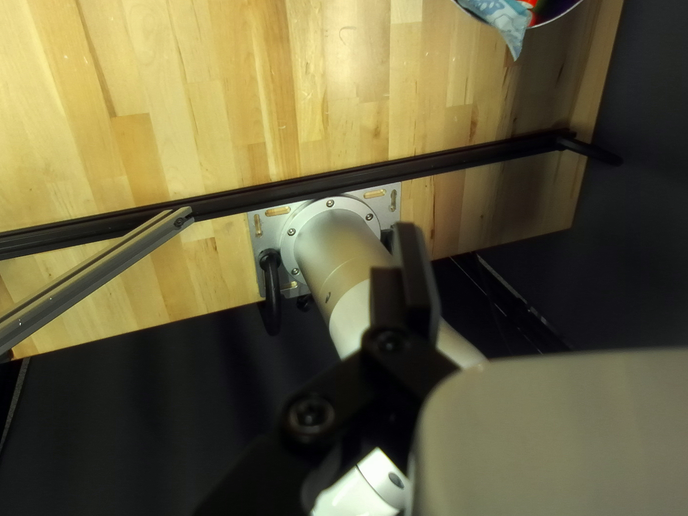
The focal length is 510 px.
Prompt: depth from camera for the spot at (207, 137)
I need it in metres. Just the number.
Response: 0.511

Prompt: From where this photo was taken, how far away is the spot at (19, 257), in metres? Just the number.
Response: 0.508

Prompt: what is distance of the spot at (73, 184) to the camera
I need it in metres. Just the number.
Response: 0.492

